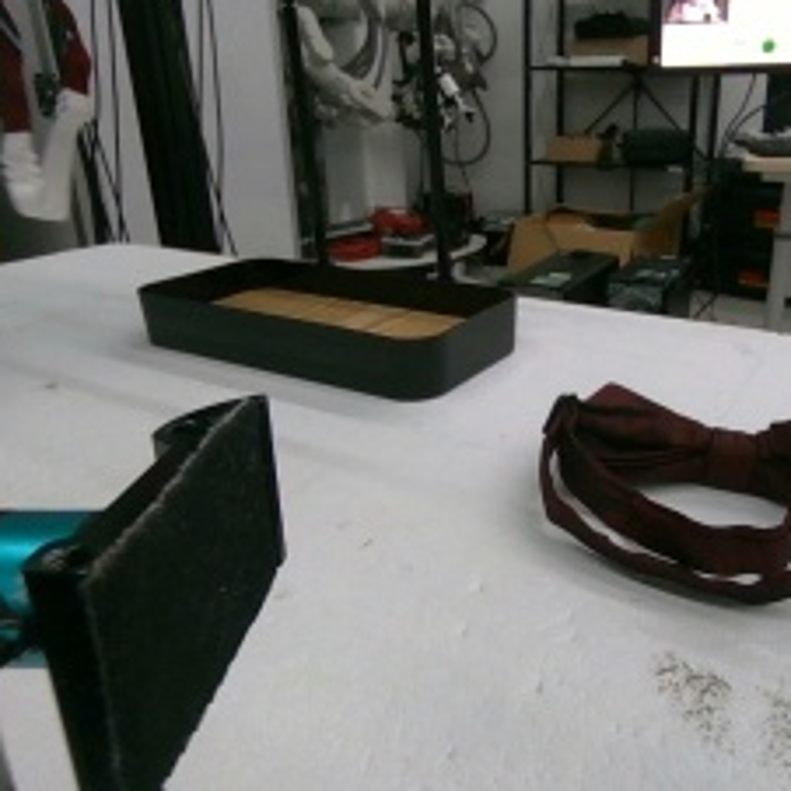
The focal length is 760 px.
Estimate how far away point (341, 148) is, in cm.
308.6
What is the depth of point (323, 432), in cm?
31.7
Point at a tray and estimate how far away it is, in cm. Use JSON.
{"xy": [365, 344], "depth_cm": 34.5}
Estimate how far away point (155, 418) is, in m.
0.330
